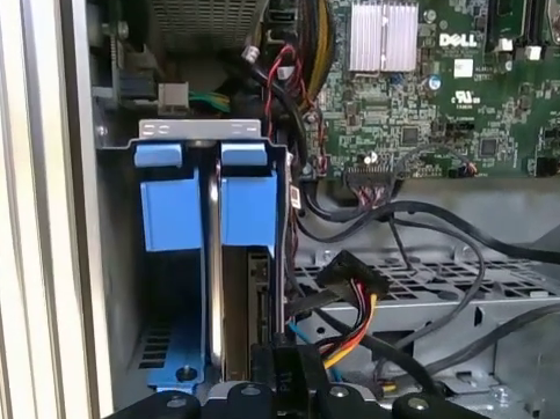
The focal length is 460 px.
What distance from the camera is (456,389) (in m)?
0.249

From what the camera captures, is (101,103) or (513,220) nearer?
(101,103)

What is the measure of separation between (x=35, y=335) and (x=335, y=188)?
245mm

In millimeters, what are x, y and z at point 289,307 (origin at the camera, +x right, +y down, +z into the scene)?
(4, 43, 202)

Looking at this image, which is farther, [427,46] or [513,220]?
[513,220]

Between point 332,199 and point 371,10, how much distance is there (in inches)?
4.88

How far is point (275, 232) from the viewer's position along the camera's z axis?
0.177 m

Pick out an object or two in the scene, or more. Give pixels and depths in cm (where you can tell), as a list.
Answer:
- black plug [350,278]: 18.0 cm
- disk [251,208]: 17.3 cm
- loose black cables [436,228]

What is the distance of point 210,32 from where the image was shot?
24.3cm

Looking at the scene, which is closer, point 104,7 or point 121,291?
point 104,7

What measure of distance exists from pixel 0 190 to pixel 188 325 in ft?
0.545

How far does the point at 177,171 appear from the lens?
17.3 centimetres

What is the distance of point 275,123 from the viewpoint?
0.850ft

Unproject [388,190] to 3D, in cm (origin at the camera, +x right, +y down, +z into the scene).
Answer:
(7.3, -1.3, 31.6)

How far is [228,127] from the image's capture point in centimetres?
16.8

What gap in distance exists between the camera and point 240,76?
0.932 ft

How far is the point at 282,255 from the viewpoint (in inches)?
7.20

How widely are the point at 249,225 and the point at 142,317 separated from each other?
0.410 feet
